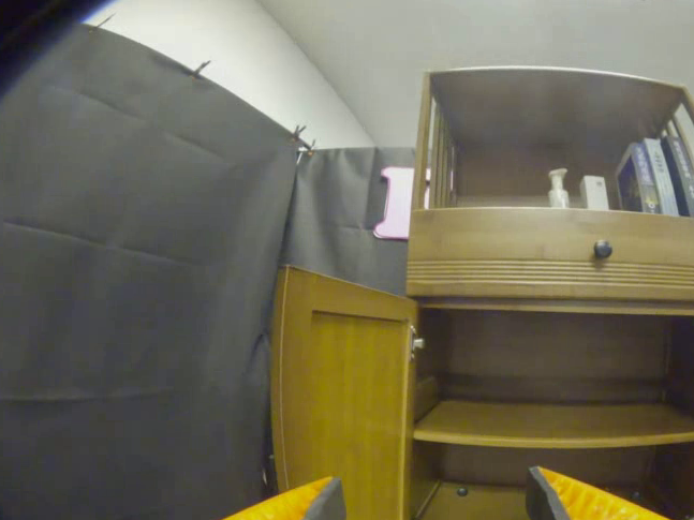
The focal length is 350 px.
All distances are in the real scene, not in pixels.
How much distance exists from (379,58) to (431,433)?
2.309 metres

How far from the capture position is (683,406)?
0.398 m

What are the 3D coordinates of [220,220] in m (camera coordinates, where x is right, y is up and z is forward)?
(-0.413, 0.155, 1.056)

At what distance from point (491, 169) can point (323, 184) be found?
26.34 inches

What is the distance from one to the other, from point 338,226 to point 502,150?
637 mm

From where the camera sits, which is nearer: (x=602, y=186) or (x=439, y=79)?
(x=602, y=186)

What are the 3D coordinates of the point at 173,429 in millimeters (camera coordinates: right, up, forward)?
(-511, -476, 744)

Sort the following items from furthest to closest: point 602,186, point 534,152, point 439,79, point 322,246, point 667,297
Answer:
point 322,246 > point 534,152 > point 439,79 > point 602,186 > point 667,297

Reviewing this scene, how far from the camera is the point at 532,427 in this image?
448mm

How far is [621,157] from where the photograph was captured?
69.0 centimetres

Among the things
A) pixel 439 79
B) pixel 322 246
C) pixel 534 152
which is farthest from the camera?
pixel 322 246

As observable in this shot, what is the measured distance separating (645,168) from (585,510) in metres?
0.763

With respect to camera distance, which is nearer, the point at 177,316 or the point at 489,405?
the point at 489,405

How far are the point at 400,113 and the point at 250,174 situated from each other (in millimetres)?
1701

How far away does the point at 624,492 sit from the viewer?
0.446 metres

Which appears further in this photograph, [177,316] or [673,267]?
[177,316]

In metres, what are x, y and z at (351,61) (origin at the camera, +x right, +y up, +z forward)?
(-0.075, 1.514, 1.945)

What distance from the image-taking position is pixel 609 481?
1.689 ft

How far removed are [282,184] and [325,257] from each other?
15.35 inches

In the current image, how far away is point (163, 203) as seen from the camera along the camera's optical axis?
35.27 inches

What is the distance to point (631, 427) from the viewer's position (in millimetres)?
362

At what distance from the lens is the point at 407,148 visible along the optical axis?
1.306 metres

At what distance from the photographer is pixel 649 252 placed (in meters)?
0.359
